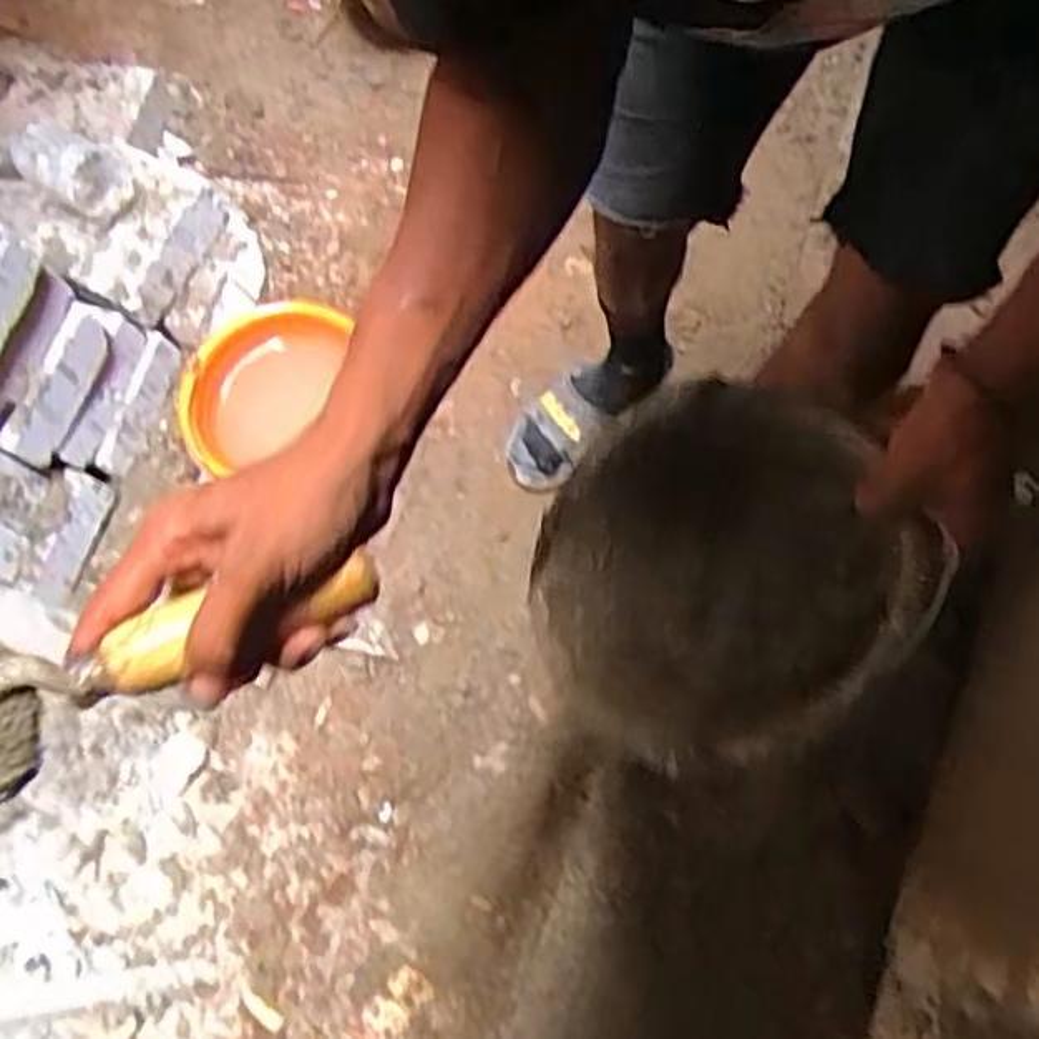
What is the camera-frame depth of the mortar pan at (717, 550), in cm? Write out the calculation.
Opposite edges: (567, 700), (876, 445)
Physical span across the line of sight ≈ 29.8 cm
Span in pixels = √((876 − 567)² + (700 − 445)²) = 401 px
Focal length ≈ 930 px
Depth = focal length × physical span / span in pixels = 930 × 29.8 / 401 = 69.1 cm
